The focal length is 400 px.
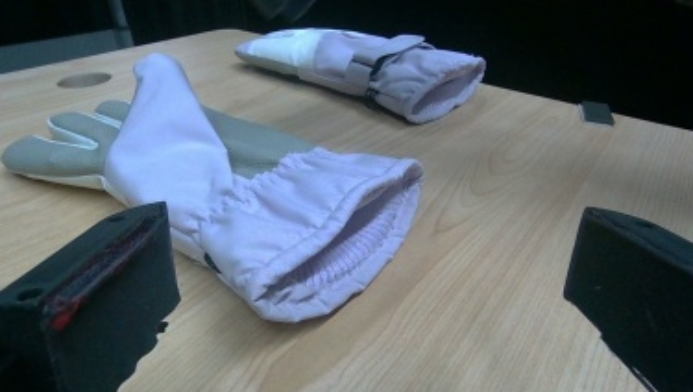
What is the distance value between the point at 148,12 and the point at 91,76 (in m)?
1.097

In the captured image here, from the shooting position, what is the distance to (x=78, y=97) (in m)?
0.359

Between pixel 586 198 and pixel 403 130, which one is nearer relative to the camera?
pixel 586 198

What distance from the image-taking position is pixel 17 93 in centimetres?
36.4

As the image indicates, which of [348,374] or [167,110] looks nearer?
[348,374]

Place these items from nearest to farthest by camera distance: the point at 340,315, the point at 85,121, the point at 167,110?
the point at 340,315, the point at 167,110, the point at 85,121

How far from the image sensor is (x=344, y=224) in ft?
0.515

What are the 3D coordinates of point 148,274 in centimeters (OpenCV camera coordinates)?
(-3.9, 1.6, 7.8)

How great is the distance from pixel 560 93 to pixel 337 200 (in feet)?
1.163

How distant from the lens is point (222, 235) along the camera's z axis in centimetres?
15.2

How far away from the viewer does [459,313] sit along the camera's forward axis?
165mm

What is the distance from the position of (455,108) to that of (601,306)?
0.291 metres

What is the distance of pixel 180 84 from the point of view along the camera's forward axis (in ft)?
0.754

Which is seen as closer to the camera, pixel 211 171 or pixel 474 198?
pixel 211 171

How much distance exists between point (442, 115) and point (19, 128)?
0.334 metres

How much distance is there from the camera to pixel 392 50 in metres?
0.338

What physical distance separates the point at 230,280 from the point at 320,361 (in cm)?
4.4

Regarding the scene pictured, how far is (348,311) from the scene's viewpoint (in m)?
0.163

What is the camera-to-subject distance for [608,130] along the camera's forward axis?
319 millimetres

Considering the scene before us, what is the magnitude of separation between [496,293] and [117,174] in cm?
18.6

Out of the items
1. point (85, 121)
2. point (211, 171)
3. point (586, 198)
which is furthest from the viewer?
point (85, 121)

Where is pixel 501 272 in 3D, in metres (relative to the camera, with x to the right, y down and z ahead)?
(0.071, 0.035, 0.185)

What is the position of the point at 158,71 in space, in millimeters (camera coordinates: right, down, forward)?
(-111, -73, 233)
